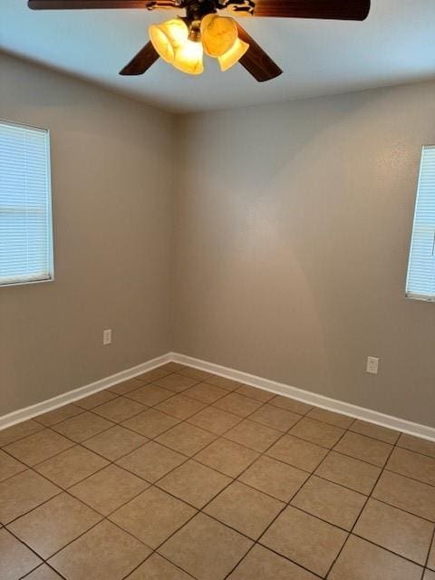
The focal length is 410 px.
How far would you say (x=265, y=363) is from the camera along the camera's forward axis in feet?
11.3

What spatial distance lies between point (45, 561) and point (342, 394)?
2.20m

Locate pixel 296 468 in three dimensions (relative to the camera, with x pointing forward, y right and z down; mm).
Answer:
(2367, 461, 1041)

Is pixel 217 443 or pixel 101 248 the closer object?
pixel 217 443

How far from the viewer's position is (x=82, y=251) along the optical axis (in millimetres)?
3031

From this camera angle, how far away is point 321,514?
200cm

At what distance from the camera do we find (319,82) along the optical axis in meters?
2.64

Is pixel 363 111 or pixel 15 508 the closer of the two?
pixel 15 508

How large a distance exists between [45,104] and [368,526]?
10.1 feet

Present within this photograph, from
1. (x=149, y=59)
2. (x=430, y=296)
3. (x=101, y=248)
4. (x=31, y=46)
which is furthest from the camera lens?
(x=101, y=248)

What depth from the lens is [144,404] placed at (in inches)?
122

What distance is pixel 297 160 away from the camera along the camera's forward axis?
10.1 ft

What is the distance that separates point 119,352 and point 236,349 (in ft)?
3.32

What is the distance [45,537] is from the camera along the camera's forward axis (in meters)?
1.79

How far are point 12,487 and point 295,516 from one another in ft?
4.77

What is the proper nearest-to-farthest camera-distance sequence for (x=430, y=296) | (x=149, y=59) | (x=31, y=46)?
(x=149, y=59) < (x=31, y=46) < (x=430, y=296)

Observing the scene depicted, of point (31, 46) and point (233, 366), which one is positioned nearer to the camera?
point (31, 46)

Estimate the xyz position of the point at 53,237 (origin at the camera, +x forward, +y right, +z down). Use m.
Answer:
(2.82, -1.13, -0.36)

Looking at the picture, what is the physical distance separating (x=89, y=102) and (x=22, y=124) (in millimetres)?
574

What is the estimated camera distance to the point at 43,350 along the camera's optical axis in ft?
9.41

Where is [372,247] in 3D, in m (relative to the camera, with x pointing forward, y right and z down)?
(2.84, 1.08, -0.29)

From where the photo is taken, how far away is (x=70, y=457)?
7.84ft

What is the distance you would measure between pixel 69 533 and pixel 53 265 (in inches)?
66.7
